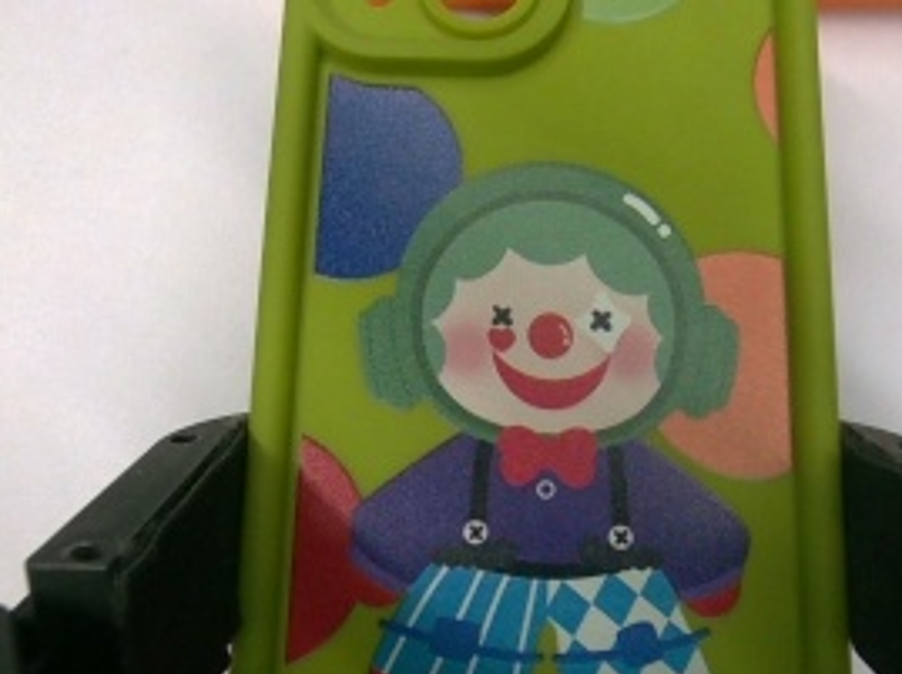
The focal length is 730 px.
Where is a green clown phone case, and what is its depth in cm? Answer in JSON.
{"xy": [558, 437], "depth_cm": 8.1}
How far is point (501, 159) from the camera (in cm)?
8.7
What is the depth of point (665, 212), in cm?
8.5
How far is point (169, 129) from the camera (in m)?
0.150
